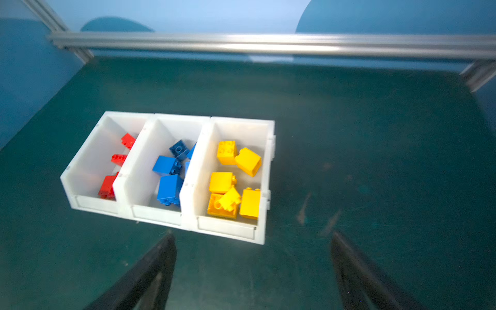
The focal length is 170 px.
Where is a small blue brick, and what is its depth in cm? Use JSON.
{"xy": [168, 165], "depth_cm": 34.7}
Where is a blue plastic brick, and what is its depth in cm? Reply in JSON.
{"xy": [171, 182], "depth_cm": 31.1}
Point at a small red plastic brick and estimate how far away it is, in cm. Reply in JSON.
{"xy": [128, 140], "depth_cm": 39.5}
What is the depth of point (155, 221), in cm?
29.2
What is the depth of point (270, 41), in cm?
44.6
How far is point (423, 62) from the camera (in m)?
0.435
